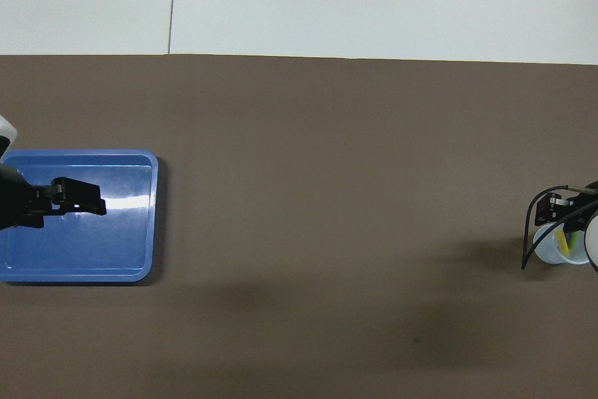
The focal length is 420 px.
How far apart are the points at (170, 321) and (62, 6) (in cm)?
74.8
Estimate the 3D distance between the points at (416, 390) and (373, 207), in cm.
37.7
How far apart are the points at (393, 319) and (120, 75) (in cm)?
79.0
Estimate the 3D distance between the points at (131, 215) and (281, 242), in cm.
31.5
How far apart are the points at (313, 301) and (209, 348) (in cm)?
22.5
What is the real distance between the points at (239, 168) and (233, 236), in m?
0.145
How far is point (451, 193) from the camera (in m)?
0.893
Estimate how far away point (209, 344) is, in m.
0.845
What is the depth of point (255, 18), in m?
0.942
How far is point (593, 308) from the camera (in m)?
0.858
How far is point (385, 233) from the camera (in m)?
0.885
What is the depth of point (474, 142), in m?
0.914
